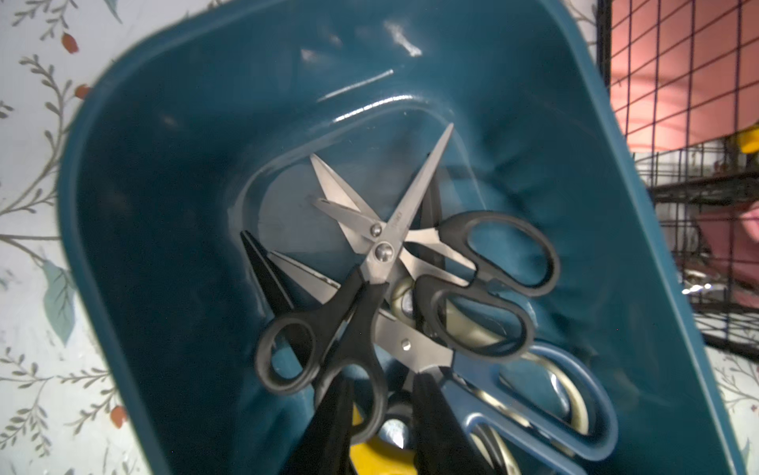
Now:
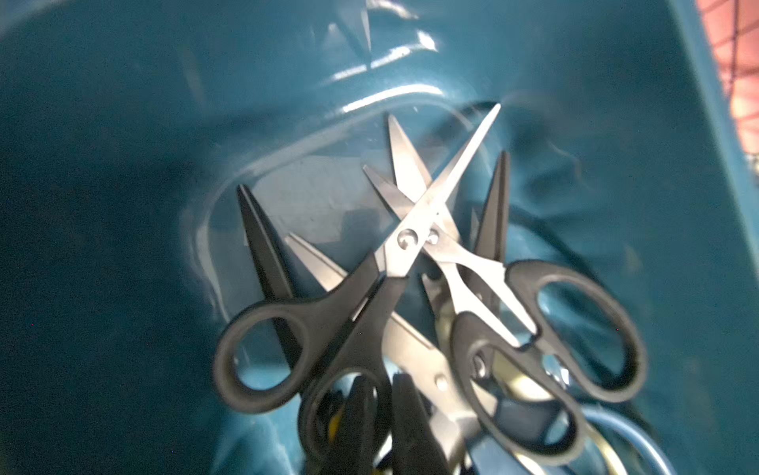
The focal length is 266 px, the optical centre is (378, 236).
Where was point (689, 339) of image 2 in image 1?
[622, 285]
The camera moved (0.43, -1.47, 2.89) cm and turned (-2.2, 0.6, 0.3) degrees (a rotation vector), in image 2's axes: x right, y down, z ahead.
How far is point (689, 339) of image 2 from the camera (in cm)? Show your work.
In image 1: (622, 285)
Lens distortion: small
Corrected for the turn = (622, 285) rotated by (2.2, -0.6, -0.3) degrees = (616, 273)
Shift in x = 616 - 689 = -73 px
Pixels from centre = 616 - 378 = 238 px
Depth = (focal length · move right - pixels from centre · move ahead) / shift = (266 · 0.43 - 238 · 2.89) / (-73) = (114.38 - 687.82) / (-73) = -573.44 / (-73) = 7.9 cm
